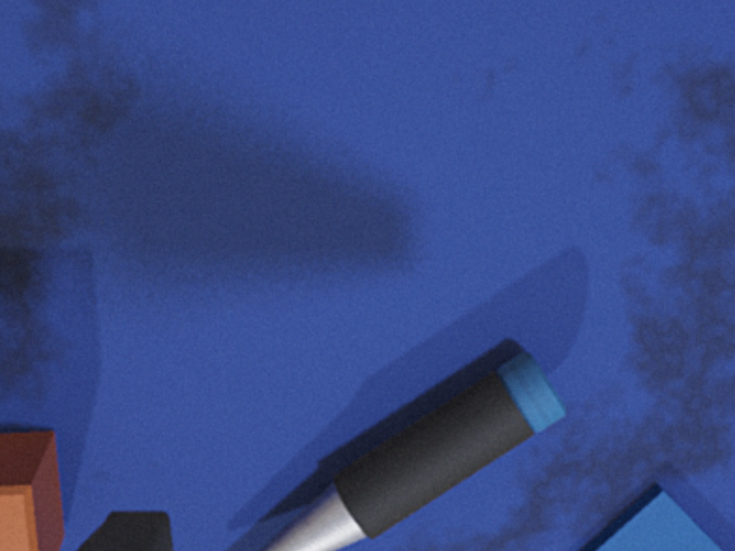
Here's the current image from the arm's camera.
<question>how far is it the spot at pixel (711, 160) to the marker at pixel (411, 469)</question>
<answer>about 10.3cm</answer>
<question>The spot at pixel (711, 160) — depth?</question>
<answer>about 22.0cm</answer>
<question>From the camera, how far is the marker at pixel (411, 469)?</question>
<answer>about 21.6cm</answer>
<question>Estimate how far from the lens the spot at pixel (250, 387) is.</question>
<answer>about 22.4cm</answer>
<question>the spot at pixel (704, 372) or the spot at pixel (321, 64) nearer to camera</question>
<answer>the spot at pixel (321, 64)</answer>
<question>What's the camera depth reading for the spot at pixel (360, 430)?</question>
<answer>about 23.1cm</answer>
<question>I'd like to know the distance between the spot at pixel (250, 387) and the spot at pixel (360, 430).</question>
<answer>about 2.9cm</answer>
